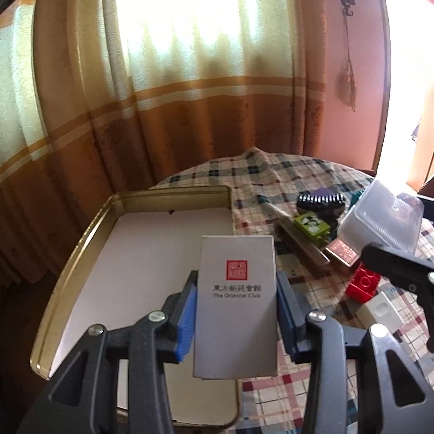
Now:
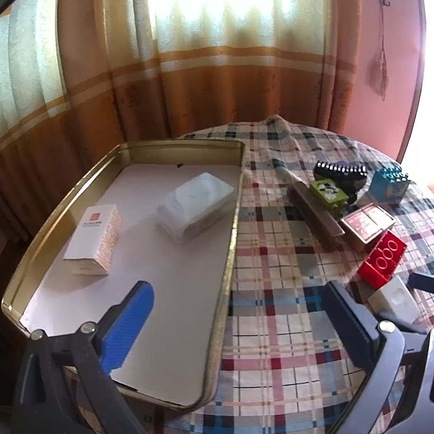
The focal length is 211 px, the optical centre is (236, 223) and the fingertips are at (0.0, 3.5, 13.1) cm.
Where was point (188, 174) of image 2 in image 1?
[181, 219]
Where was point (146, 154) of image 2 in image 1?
[138, 203]
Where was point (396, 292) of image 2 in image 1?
[380, 306]
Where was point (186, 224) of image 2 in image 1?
[188, 272]
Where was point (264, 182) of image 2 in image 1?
[252, 220]
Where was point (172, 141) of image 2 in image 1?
[162, 190]
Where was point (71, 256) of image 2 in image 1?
[84, 312]
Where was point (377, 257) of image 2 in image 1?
[361, 277]
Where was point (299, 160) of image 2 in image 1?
[281, 193]
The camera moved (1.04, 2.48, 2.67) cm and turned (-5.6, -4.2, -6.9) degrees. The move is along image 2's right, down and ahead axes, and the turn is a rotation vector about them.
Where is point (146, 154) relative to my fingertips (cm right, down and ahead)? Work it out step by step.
Match in image 1: (138, 203)
Lens distortion: too large to triangulate
Estimated depth ≈ 28.7 cm
Right of the camera ≈ -13.7 cm
Down from the camera ≈ -10.5 cm
From the fingertips = (right, down, depth) − fingertips = (-13.7, -10.5, 28.7) − (0.0, 3.5, 13.1) = (-13.7, -14.0, 15.6) cm
Between the fingers? no
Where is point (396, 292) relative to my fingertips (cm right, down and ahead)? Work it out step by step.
Match in image 1: (380, 306)
Lens distortion: too large to triangulate
Estimated depth ≈ 13.5 cm
Right of the camera ≈ 13.7 cm
Down from the camera ≈ 5.9 cm
From the fingertips = (right, down, depth) − fingertips = (13.7, 5.9, 13.5) − (0.0, 3.5, 13.1) = (13.7, 2.4, 0.4) cm
Between the fingers? no
